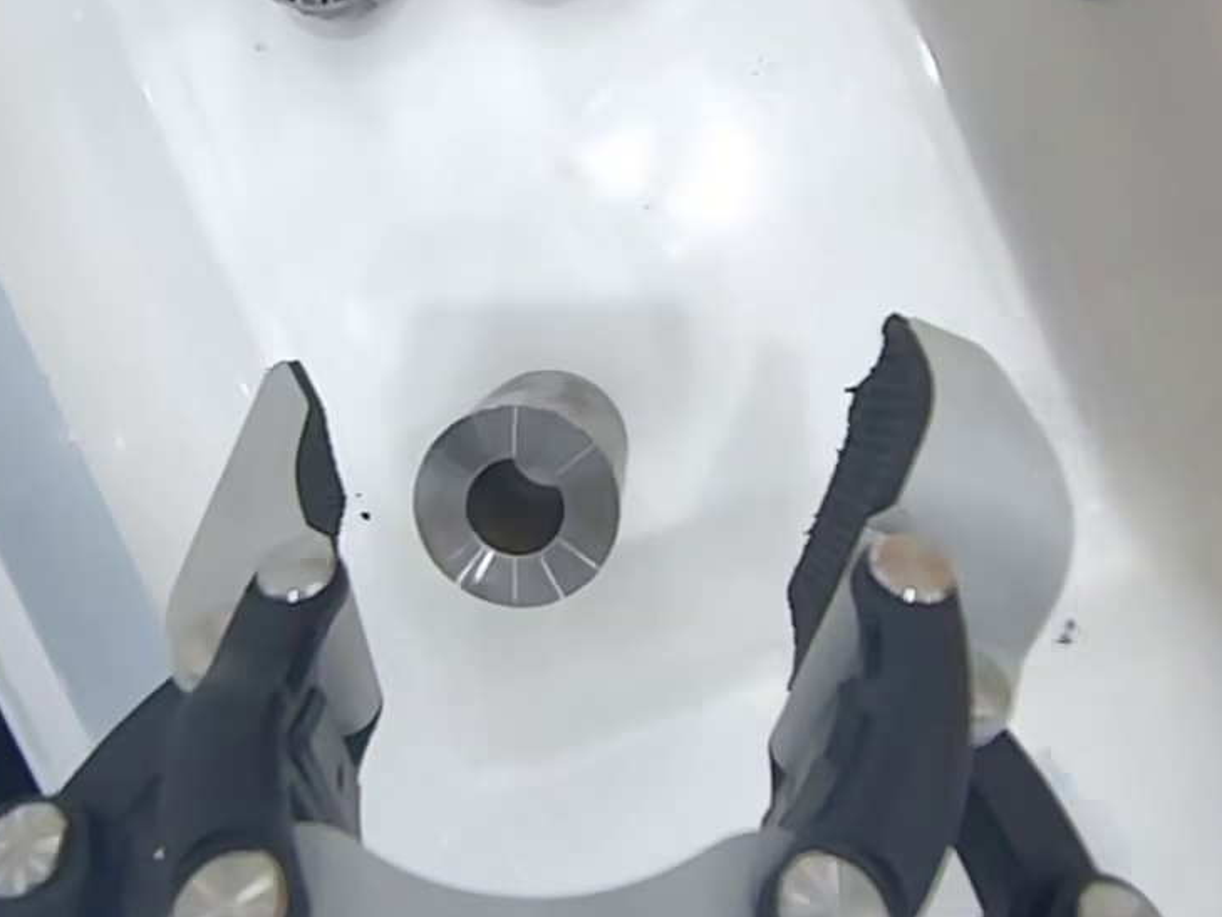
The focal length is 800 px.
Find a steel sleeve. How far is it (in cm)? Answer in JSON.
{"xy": [522, 508], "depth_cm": 14.1}
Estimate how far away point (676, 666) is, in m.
0.195
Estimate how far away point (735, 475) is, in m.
0.187
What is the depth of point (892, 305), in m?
0.177
